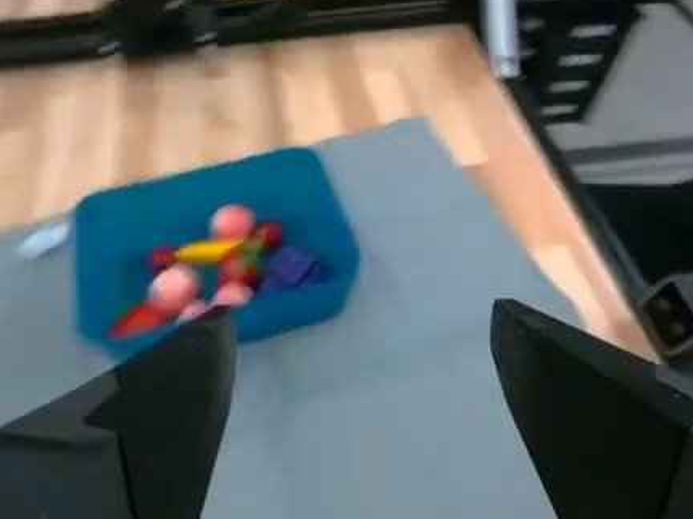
Seen from the wrist camera, the tupperware near (215, 263) is offset from the fingertips by 8.8 cm left.
The range from the camera to the tupperware near (215, 263) is 41.0 cm.
